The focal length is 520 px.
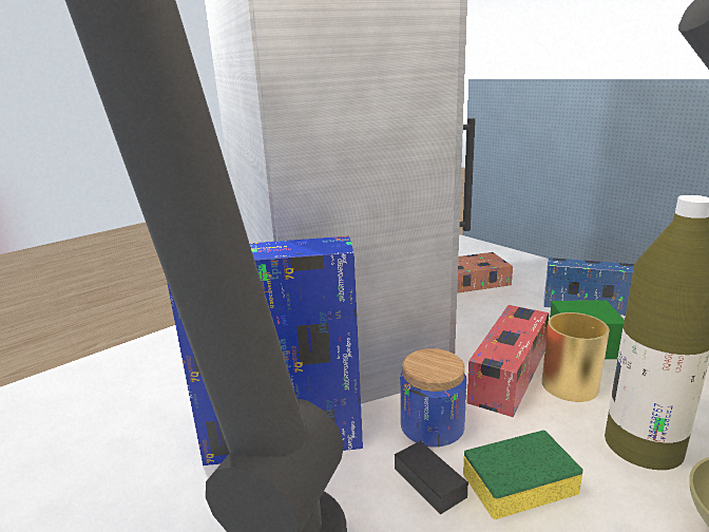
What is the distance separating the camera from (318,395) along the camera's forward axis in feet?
2.01

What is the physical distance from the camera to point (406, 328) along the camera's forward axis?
71.7cm

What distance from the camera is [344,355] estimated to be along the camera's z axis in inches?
23.44

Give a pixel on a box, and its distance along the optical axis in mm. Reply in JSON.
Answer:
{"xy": [430, 477], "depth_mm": 568}

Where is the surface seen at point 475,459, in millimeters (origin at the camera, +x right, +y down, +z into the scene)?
(135, 217, 575)

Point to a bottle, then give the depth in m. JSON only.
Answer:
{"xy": [667, 340], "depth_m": 0.537}

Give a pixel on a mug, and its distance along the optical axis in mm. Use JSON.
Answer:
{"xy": [574, 356], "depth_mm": 692}

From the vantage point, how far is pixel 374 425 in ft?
2.26

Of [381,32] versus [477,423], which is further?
[477,423]

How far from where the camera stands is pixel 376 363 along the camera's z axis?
719 mm

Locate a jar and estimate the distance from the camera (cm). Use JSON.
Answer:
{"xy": [433, 397], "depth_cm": 61.2}

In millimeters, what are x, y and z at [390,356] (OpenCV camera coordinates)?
(52, 127, 723)

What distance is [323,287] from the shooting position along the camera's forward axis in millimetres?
561

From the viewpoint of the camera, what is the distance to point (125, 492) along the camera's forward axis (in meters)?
0.60

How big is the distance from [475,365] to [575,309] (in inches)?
9.76

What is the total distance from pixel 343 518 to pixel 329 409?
136mm

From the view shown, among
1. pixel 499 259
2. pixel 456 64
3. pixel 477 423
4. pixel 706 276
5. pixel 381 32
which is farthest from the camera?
pixel 499 259

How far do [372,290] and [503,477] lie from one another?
0.27 metres

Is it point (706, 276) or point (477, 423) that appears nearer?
point (706, 276)

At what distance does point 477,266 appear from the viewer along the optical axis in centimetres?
106.9

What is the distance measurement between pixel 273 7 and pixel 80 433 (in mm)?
595
